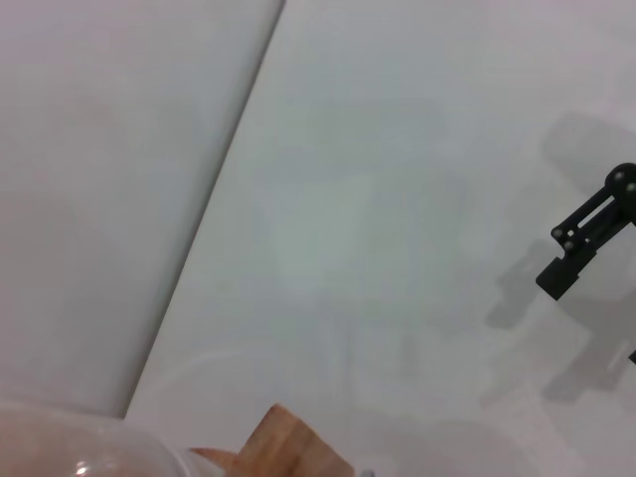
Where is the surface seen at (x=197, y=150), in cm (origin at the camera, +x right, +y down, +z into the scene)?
(-9.2, -7.4, 49.1)

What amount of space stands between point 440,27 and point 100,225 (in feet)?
1.022

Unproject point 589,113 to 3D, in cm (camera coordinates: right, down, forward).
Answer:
(19.4, -8.9, 42.6)

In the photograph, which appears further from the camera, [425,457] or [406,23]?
[406,23]

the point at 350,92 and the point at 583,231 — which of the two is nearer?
the point at 583,231

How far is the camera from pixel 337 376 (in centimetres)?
38.2

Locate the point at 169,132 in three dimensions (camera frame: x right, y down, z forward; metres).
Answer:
(-0.115, -0.088, 0.491)

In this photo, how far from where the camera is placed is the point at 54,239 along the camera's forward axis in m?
0.452

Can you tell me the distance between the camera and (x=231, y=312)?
0.422m

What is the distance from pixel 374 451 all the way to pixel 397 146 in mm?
218

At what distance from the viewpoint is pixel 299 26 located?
0.537 metres

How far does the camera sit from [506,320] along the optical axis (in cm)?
37.1

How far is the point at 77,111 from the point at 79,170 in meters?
0.046

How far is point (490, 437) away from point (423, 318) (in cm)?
8.0

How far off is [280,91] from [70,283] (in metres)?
0.225

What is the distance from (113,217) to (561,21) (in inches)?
14.75

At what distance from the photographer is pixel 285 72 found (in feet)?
1.692

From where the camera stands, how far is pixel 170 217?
468 millimetres

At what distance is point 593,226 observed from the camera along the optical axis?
0.322 meters

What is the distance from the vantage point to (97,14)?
483mm
